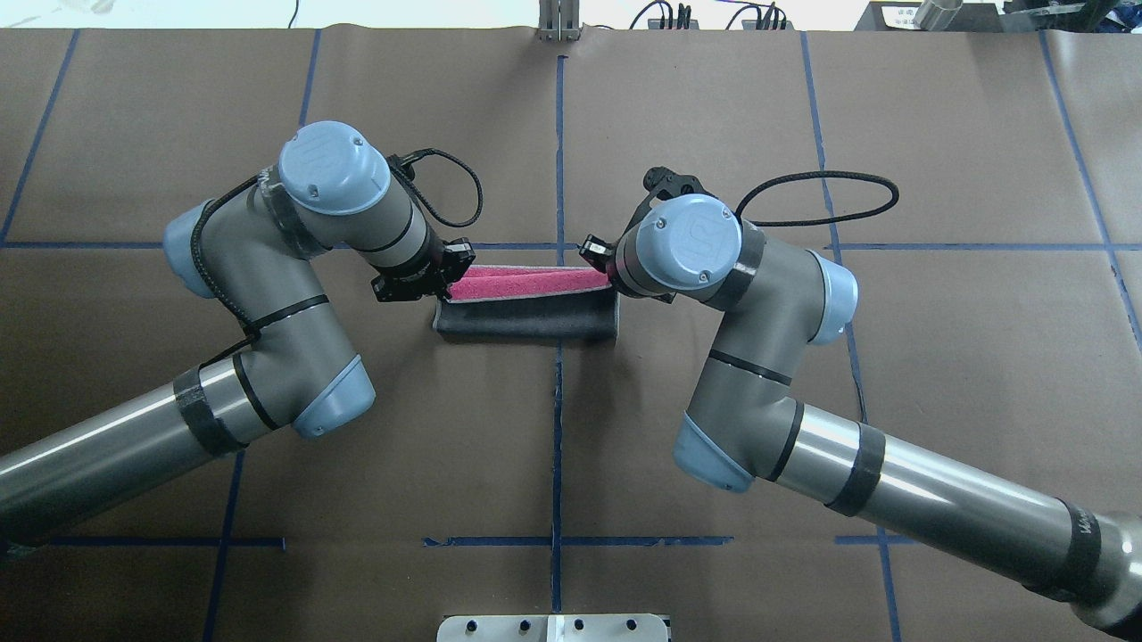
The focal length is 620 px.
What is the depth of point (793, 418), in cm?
52.2
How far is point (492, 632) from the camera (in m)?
0.71
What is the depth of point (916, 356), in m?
0.84
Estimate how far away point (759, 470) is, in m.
0.53
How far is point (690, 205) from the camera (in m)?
0.49
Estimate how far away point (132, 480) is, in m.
0.49
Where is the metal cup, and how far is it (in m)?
(936, 15), 1.079 m
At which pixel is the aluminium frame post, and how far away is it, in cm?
(558, 20), 99.1 cm
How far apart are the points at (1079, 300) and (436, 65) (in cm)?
102.1
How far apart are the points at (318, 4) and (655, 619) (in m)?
1.21
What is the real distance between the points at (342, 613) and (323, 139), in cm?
54.1
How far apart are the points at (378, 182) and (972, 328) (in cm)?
79.7
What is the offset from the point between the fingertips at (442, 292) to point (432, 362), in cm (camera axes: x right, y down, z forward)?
-1.7, 9.2, 1.5
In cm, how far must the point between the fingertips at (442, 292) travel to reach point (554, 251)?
17.5
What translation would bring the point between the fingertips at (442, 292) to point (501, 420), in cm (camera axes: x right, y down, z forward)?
7.8, 16.6, -0.8
